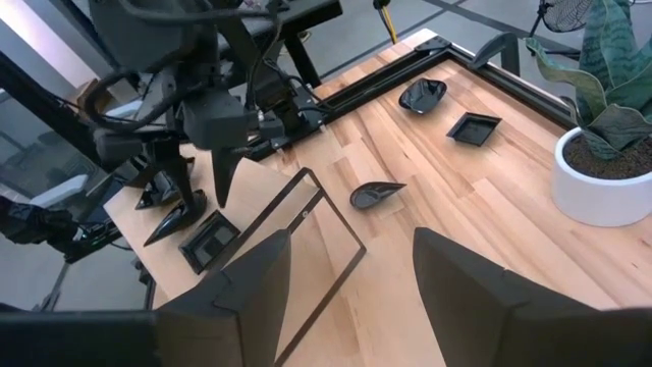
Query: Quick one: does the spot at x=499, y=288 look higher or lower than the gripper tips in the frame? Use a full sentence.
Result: In the frame, the spot at x=499, y=288 appears lower than the gripper tips.
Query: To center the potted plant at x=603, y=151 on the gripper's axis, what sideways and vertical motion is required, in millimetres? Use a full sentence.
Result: To center the potted plant at x=603, y=151 on the tool axis, the gripper moves 272 mm right and 28 mm down.
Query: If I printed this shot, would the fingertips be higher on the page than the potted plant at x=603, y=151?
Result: No.
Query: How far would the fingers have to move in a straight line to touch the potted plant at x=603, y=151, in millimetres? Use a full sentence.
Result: The potted plant sits 355 mm from the gripper's fingertips.
